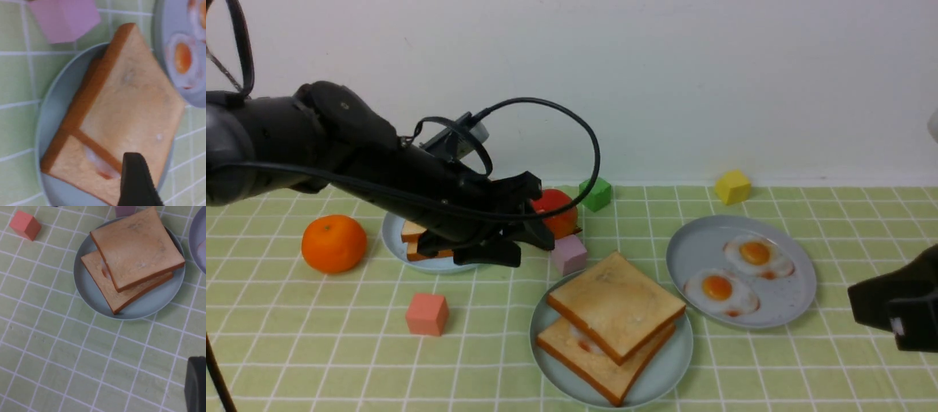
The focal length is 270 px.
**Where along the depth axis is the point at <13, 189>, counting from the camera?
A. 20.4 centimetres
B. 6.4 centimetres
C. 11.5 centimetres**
A.

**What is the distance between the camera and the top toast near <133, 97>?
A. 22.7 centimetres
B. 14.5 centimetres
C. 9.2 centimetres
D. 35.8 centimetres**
A.

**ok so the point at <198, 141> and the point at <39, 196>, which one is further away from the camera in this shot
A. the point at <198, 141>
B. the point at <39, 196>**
A.

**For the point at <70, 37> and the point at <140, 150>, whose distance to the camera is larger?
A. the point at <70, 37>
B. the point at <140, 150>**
B.

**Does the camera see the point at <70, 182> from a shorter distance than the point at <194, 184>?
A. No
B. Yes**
B.

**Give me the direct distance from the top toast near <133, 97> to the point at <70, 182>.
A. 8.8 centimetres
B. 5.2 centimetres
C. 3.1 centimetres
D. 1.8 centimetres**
A.

